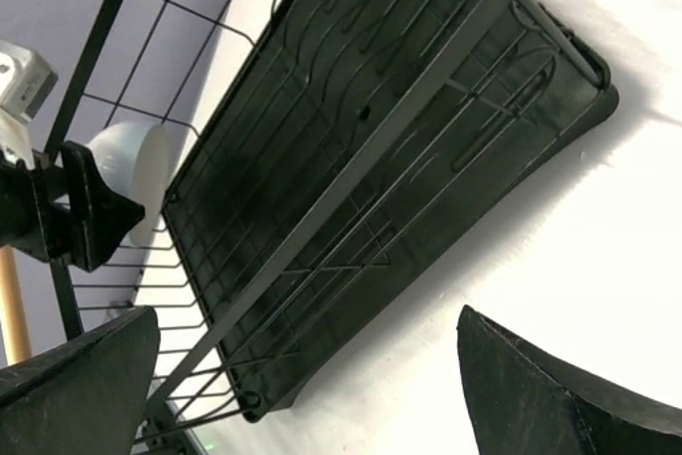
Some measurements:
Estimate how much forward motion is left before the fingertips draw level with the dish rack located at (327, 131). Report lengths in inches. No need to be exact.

12 in

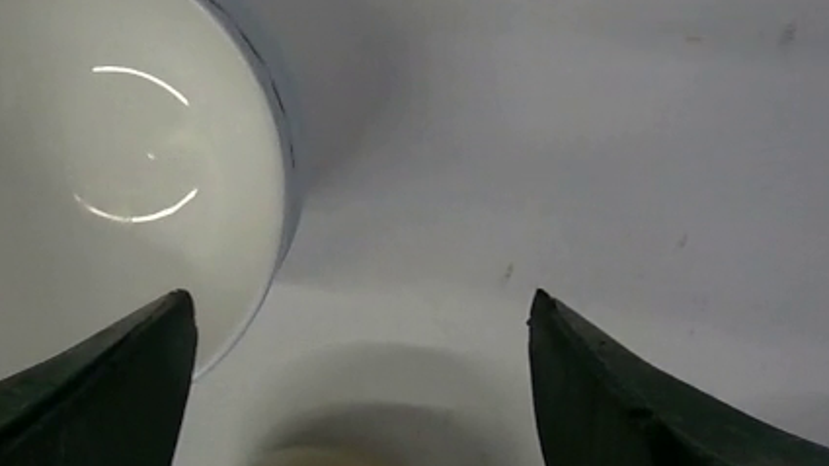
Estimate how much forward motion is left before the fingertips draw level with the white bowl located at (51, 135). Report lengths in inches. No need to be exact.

4 in

